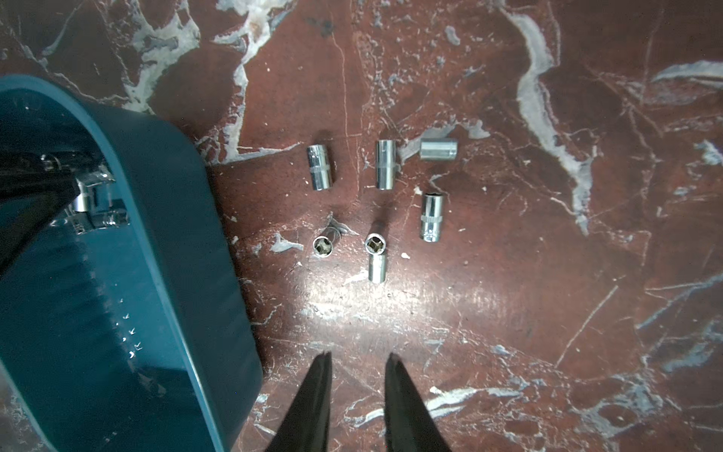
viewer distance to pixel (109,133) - 4.4 inches
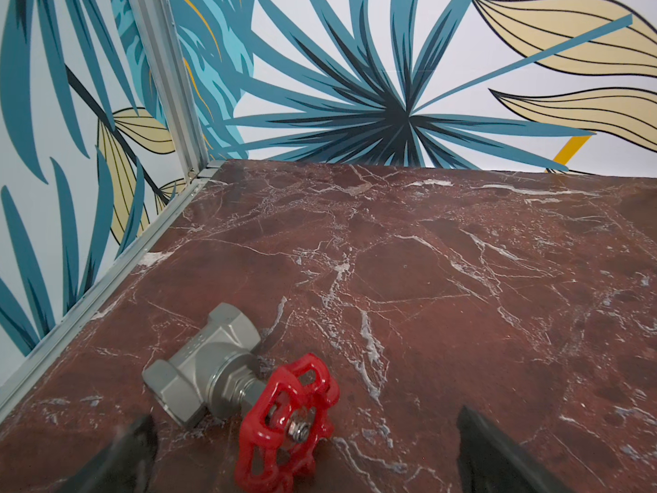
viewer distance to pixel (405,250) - 11.6 inches
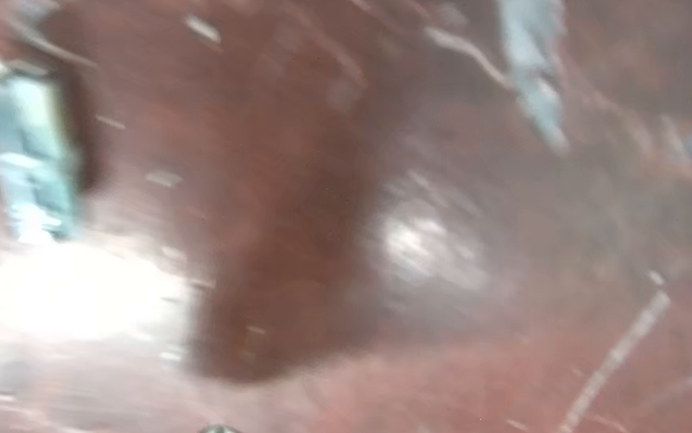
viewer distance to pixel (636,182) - 4.0 inches
